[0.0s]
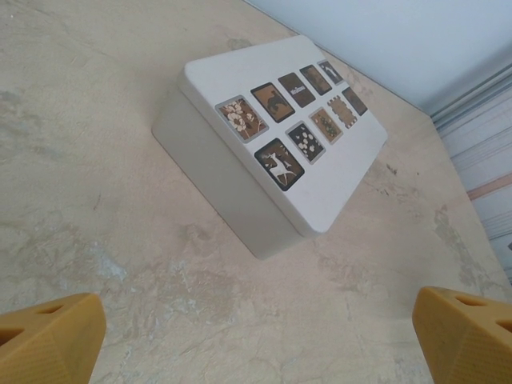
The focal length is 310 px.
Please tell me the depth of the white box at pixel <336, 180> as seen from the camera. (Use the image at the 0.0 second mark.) 29.5 cm.
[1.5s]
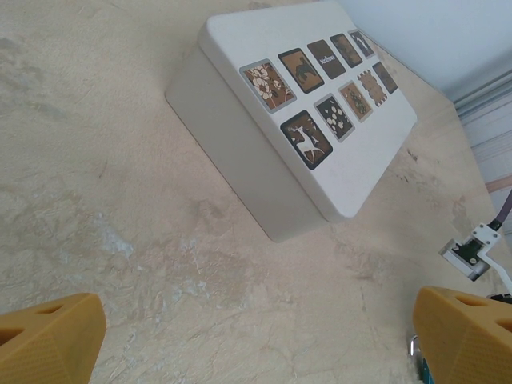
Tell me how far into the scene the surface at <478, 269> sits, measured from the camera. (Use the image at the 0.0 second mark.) 58.9 cm.
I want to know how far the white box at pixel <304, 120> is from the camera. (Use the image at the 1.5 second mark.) 23.8 cm.
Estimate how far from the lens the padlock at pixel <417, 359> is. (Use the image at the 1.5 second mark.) 34.2 cm.
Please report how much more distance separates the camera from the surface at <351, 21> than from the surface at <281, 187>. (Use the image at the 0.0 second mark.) 45.1 cm.
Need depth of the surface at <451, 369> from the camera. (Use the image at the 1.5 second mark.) 7.8 cm.
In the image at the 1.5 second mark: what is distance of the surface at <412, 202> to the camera 47.4 cm.
